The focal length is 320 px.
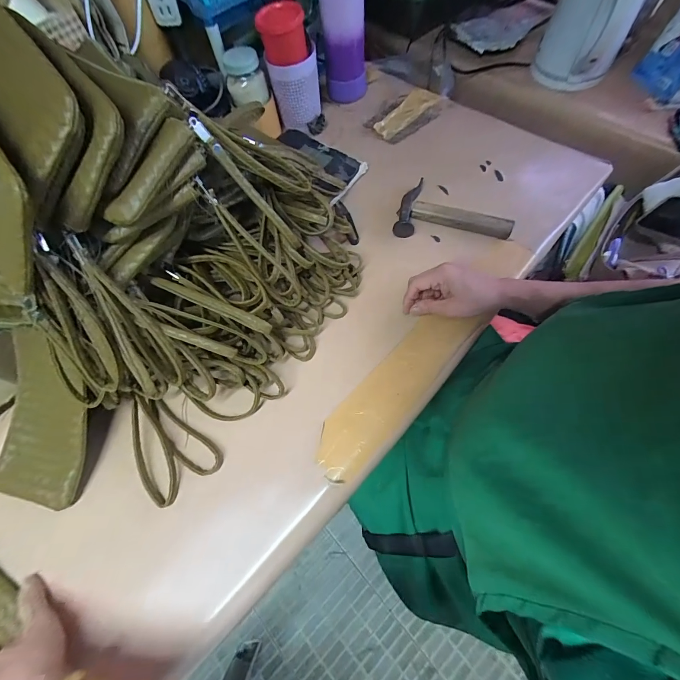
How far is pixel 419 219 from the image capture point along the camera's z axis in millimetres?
524

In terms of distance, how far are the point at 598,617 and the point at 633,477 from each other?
6.5 centimetres

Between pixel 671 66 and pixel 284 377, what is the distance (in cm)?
93.1

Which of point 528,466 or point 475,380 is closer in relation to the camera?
point 528,466

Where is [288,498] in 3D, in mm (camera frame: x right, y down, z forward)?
(-60, 188, 386)

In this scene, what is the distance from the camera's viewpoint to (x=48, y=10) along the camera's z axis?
437mm

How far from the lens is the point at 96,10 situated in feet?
1.454

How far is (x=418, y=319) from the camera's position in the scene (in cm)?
45.7

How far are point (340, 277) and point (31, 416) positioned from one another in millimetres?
430

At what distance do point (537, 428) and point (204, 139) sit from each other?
373mm

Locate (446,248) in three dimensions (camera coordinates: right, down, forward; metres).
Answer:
(0.169, -0.147, 0.510)

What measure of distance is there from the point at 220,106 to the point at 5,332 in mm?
476

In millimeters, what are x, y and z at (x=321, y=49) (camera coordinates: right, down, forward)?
(-39, -610, 667)

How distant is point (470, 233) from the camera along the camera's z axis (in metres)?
0.508

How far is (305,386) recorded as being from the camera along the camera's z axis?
0.442 meters

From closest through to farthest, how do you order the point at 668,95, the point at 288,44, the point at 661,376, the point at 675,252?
1. the point at 661,376
2. the point at 675,252
3. the point at 288,44
4. the point at 668,95

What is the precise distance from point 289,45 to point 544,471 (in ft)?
2.333

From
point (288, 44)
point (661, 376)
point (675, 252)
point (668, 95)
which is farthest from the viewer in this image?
point (668, 95)

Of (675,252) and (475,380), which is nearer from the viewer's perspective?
(475,380)

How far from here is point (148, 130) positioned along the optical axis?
0.283 meters

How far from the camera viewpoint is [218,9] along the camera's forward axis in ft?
1.715

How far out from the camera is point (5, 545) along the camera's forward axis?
37.8 cm

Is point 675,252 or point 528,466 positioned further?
point 675,252
